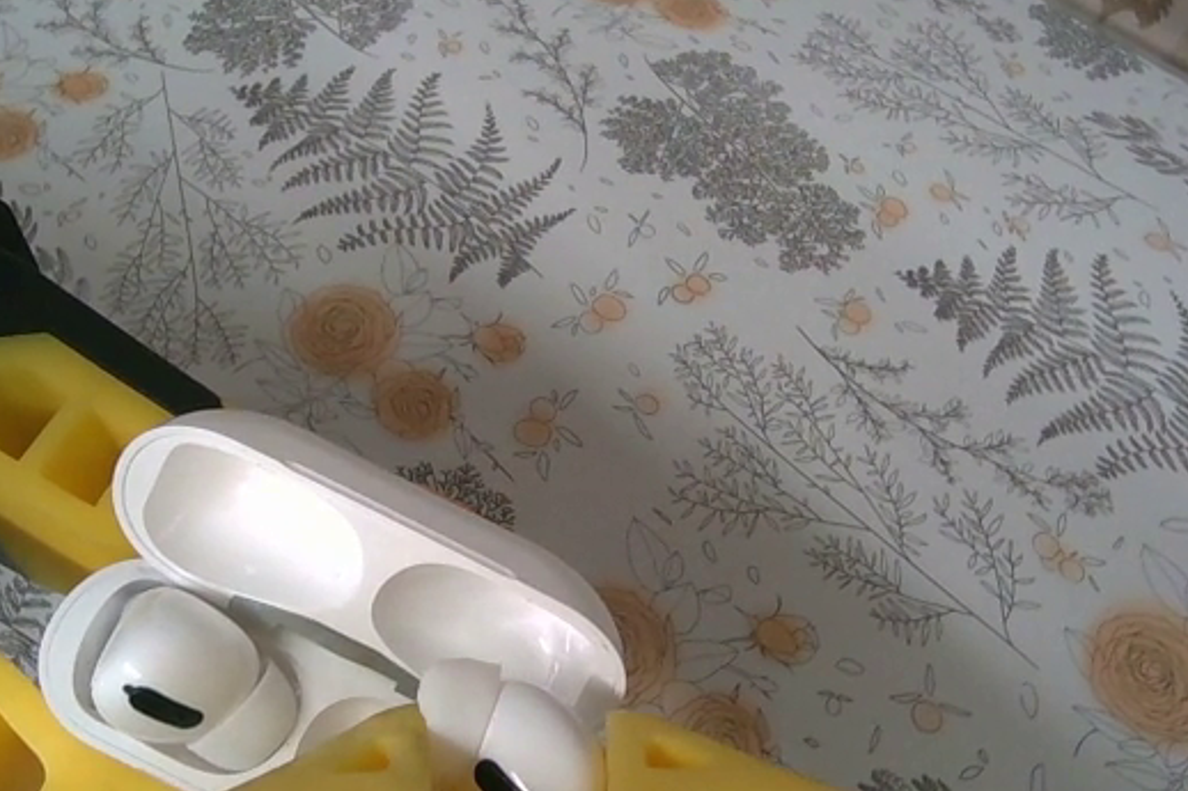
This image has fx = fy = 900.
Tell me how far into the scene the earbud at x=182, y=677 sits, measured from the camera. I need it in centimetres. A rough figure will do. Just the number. 9
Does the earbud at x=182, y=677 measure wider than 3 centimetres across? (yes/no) No.
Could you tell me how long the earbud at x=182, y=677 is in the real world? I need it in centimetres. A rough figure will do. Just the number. 2
